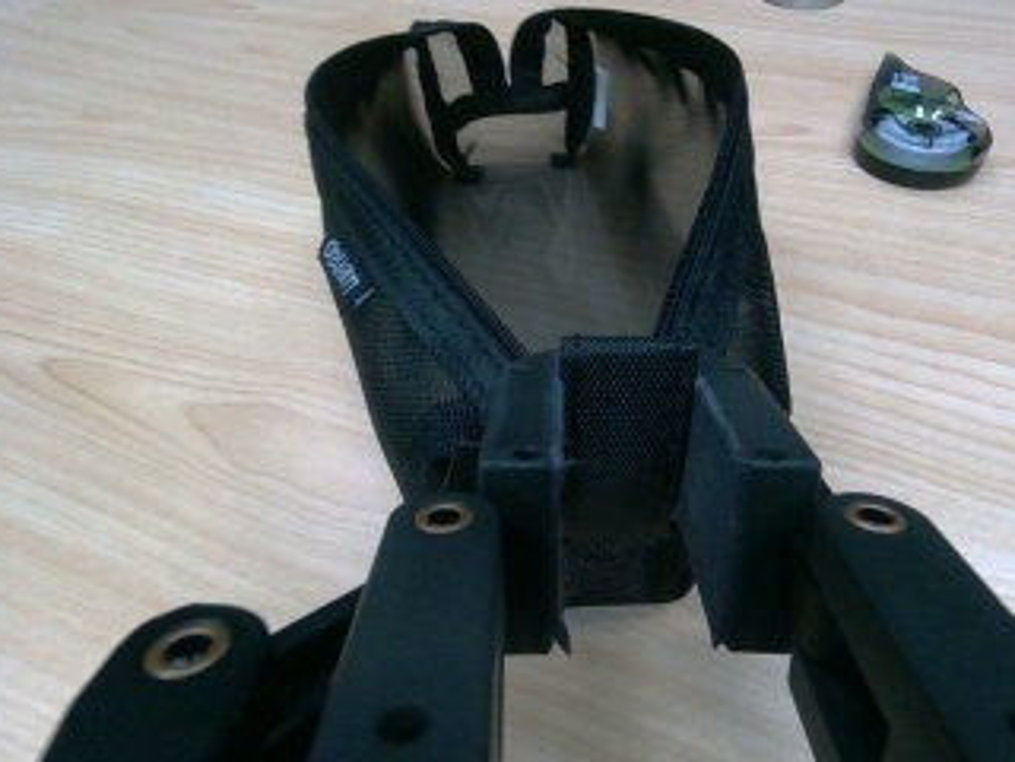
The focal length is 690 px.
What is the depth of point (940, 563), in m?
0.064
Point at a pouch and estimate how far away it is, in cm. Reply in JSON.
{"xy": [547, 239], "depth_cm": 24.3}
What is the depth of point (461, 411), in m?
0.104
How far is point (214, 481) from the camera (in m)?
0.187
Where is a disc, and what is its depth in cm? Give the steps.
Position in the image: (924, 134)
Endpoints: (866, 106), (983, 164)
Size in pixels = sqrt((983 - 866)**2 + (164 - 106)**2) = 131 px
Actual size ~ 5.2 cm
Distance = focal length * actual size / size in pixels = 690 * 5.2 / 131 = 27.4 cm
